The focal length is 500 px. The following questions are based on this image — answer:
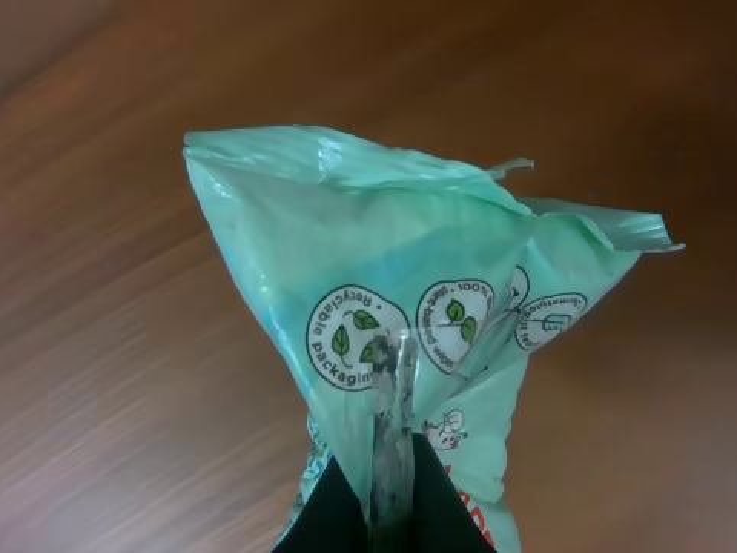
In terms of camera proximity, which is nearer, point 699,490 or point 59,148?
point 699,490

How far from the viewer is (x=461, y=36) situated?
0.787 ft

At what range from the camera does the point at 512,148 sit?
0.760ft

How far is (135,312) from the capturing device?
0.243 meters

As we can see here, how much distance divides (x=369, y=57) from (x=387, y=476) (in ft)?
0.716

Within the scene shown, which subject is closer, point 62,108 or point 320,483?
point 320,483

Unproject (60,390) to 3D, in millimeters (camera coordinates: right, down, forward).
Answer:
(-148, 55, 244)

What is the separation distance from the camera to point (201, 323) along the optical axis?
23.9 cm

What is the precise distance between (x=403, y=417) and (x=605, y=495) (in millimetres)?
181

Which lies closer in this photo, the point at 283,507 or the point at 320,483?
the point at 320,483

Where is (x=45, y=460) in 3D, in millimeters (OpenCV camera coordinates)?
(-154, 87, 241)

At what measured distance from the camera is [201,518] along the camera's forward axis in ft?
0.755

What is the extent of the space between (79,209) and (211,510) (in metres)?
0.160

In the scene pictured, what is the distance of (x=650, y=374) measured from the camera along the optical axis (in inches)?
8.43

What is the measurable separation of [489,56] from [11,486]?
12.12 inches

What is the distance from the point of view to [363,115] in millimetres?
241

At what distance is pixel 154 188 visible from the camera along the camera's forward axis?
0.249 metres

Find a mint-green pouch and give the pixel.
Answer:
[423,261]
